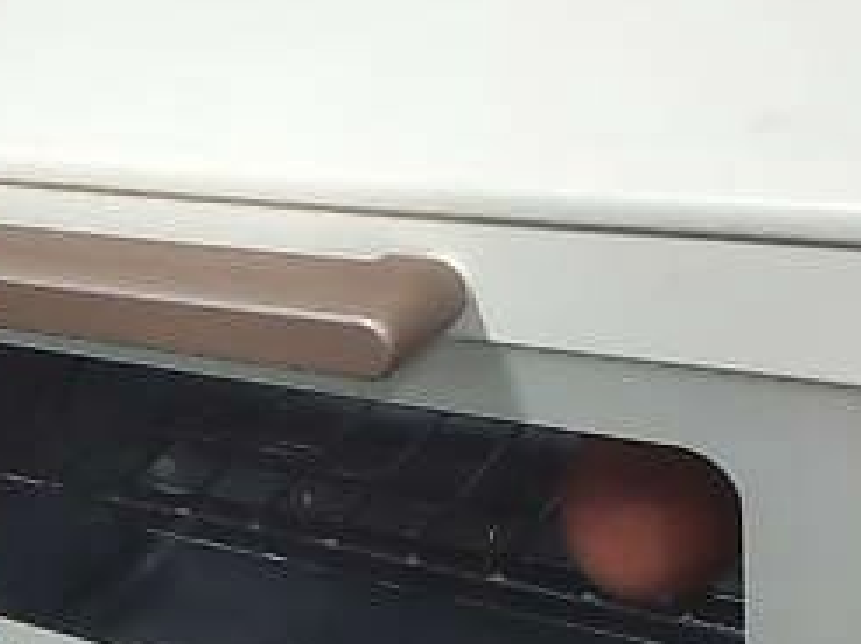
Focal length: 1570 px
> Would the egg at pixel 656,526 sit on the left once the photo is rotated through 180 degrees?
Yes
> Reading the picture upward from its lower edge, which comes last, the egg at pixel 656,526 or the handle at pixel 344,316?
The handle
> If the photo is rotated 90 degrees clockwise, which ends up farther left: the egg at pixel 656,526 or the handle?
The egg
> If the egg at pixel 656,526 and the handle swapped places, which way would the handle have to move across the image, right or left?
Right
